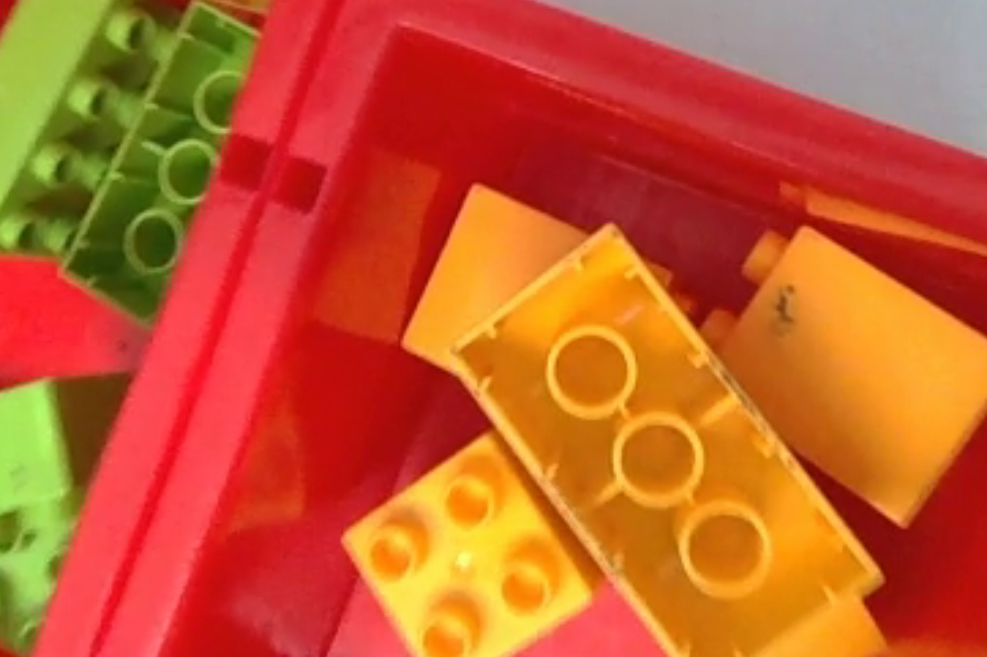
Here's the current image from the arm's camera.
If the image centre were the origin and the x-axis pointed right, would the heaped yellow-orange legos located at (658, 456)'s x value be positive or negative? positive
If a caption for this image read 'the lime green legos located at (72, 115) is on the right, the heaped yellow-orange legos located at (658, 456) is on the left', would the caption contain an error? yes
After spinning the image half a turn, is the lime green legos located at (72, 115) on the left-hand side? no
